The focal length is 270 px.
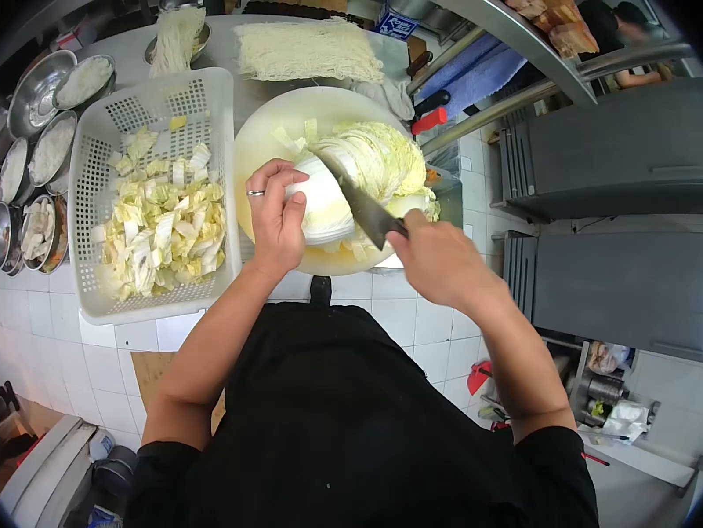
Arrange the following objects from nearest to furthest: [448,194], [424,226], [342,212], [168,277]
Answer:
1. [424,226]
2. [342,212]
3. [168,277]
4. [448,194]

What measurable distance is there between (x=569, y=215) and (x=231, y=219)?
2.332 m

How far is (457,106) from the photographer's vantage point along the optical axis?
1.646ft

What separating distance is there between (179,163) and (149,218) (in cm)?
12.6

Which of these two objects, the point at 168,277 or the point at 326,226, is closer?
the point at 326,226

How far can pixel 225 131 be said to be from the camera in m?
0.367

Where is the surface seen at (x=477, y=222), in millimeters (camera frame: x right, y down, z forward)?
(829, -282, 1638)

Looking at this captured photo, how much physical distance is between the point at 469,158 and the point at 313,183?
1.665 m

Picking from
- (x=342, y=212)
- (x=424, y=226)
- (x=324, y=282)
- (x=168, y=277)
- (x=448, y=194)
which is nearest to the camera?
(x=424, y=226)

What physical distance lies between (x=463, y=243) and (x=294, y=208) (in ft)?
0.625

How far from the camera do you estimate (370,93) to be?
1.743ft

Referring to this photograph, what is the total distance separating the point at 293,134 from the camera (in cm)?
42.2

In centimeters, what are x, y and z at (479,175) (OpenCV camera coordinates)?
(86.8, -61.5, 163.1)

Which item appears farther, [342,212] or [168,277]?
[168,277]

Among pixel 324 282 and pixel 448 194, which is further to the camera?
pixel 324 282

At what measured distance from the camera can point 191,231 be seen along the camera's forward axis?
403 millimetres

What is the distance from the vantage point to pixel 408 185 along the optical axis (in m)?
0.470

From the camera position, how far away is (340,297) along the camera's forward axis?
1.357 metres

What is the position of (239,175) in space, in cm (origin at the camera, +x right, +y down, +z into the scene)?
(-18.2, -14.6, 39.9)

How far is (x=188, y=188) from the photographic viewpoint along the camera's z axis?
44.1cm

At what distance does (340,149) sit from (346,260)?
186 mm

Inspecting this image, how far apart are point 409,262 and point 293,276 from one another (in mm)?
1015

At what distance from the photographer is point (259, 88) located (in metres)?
0.483
